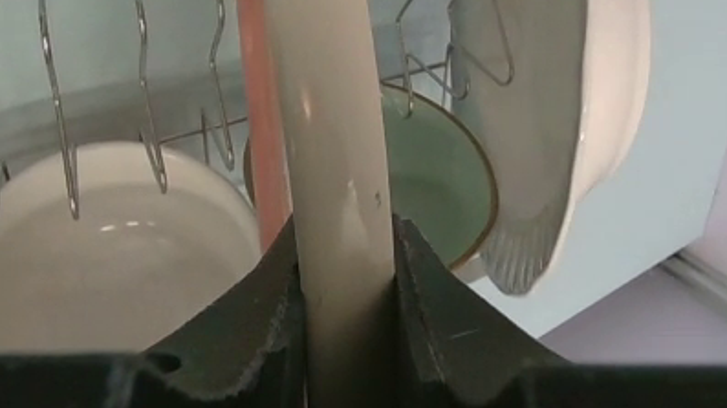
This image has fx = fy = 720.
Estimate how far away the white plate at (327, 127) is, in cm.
10.2
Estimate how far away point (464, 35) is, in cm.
38.7
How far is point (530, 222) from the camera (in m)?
0.290
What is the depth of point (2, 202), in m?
0.286
